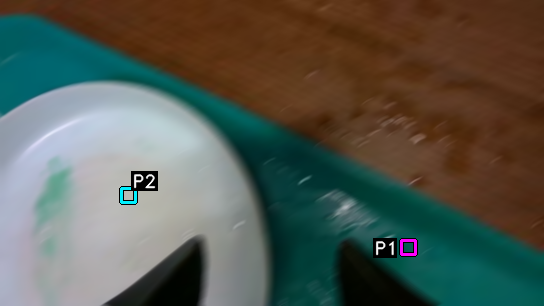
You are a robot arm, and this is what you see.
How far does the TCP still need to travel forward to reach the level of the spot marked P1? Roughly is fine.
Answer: 4 centimetres.
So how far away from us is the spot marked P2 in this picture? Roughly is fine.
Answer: 15 centimetres.
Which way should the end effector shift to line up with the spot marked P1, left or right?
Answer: Right.
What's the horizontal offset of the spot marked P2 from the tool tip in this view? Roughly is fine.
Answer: Left 8 centimetres.
